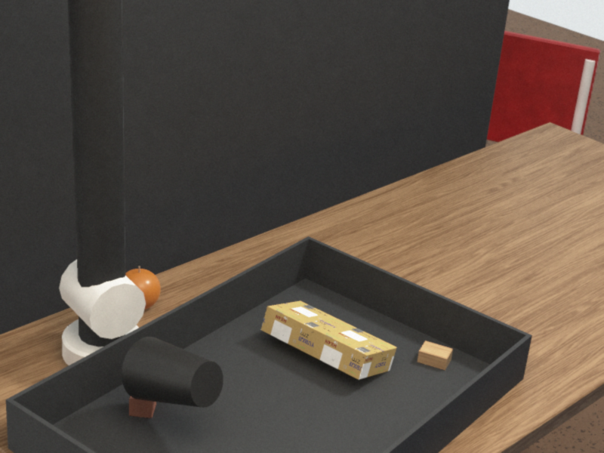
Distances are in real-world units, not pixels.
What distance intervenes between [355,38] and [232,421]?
3.132ft

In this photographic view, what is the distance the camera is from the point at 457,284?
1.916 meters

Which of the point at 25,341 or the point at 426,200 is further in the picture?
the point at 426,200

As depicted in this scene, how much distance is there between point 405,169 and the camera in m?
2.538

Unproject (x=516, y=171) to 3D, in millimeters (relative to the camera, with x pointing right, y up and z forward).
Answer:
(423, 110, 2328)

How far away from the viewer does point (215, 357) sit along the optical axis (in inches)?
65.87

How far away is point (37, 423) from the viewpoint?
140.5 centimetres

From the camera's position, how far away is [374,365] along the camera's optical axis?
1629mm

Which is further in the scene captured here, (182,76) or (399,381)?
(182,76)

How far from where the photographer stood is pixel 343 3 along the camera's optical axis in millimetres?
2186

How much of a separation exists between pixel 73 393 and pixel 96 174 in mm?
286

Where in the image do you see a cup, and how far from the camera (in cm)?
(170, 374), 144.4 cm

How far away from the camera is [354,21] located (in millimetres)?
2228

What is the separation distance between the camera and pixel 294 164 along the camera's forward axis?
2.265m

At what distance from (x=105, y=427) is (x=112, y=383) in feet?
0.268

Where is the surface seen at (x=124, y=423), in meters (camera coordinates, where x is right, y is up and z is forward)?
(-0.230, -0.255, 1.524)

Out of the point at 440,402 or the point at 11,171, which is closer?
the point at 440,402

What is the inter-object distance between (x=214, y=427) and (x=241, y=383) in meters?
0.107
